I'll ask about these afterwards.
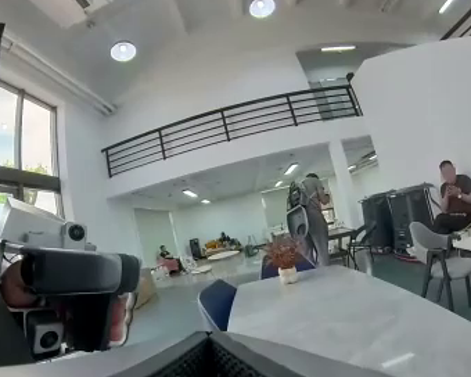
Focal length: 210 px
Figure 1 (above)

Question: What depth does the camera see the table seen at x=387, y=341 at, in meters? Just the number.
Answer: 0.39

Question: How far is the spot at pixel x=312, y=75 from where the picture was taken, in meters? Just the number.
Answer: 6.15

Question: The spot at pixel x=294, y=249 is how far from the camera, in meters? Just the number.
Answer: 1.00

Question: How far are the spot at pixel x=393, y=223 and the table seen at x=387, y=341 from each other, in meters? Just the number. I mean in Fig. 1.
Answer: 3.26

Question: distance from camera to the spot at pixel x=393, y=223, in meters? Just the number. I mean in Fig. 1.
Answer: 2.89

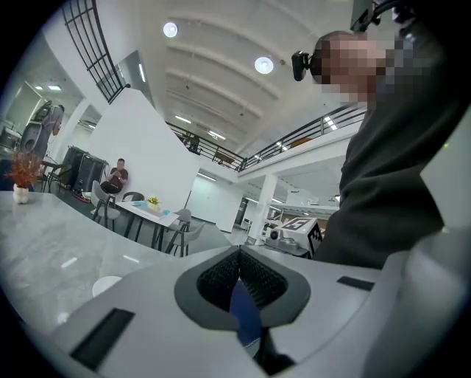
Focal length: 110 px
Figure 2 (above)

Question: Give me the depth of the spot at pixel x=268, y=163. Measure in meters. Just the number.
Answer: 2.96

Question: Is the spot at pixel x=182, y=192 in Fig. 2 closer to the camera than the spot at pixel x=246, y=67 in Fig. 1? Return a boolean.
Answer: True

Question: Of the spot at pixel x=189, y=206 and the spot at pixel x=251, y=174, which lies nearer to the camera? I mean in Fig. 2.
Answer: spot at pixel x=251, y=174

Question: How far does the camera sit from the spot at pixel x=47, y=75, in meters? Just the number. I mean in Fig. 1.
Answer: 3.07

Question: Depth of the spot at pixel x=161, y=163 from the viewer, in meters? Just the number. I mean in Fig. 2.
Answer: 2.68

